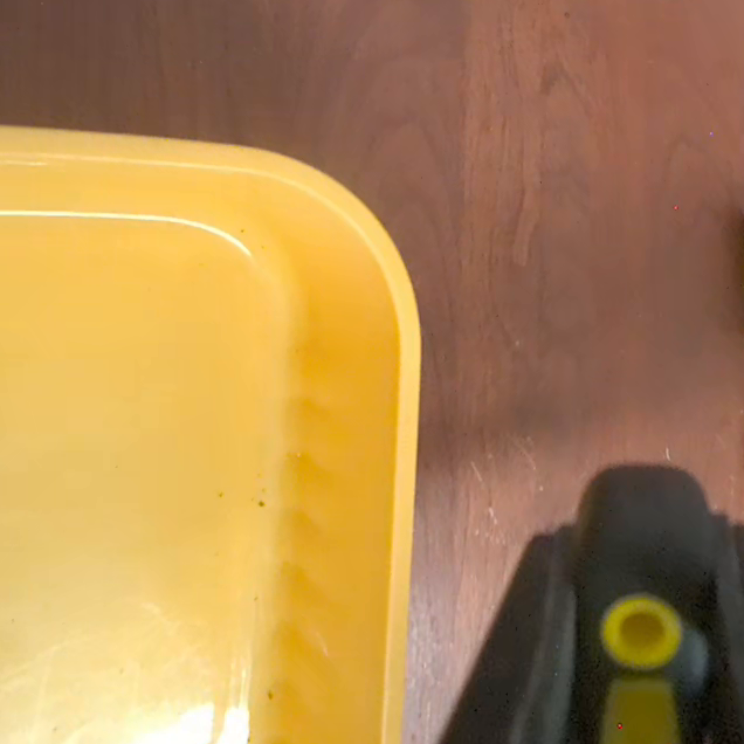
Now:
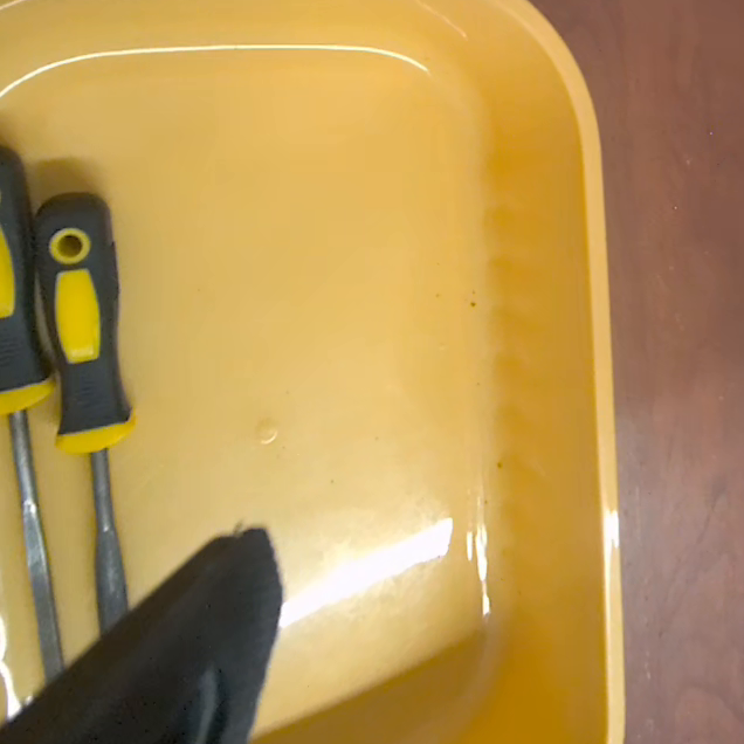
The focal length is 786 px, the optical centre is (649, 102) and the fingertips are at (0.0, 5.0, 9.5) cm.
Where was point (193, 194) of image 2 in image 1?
out of view
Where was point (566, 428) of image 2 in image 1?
[350, 658]
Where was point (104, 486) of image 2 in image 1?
out of view
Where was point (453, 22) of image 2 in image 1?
[274, 206]
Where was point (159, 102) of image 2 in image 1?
out of view
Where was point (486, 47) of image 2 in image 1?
[307, 232]
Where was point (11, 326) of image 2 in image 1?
out of view
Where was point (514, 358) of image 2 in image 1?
[301, 569]
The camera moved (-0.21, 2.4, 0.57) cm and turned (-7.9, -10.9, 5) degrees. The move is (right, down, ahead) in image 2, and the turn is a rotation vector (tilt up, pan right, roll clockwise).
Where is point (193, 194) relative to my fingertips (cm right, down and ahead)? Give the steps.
Match in image 1: out of view, so can't triangulate
Estimated depth ≈ 22.2 cm
Right of the camera ≈ -12.9 cm
Down from the camera ≈ 2.4 cm
From the fingertips = (right, down, depth) - fingertips = (-12.9, 2.4, 22.2) - (0.0, 5.0, 9.5) = (-12.9, -2.6, 12.7) cm
Would the fingertips close on that exact spot? no
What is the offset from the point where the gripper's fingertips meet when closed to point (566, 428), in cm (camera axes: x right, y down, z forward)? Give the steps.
Match in image 1: (350, 658)
Lens distortion: small, but non-square pixels can throw off triangulation
Estimated depth ≈ 23.5 cm
Right of the camera ≈ -2.5 cm
Down from the camera ≈ 9.1 cm
From the fingertips = (right, down, depth) - fingertips = (-2.5, 9.1, 23.5) - (0.0, 5.0, 9.5) = (-2.5, 4.1, 14.0) cm
Would the fingertips close on that exact spot? no
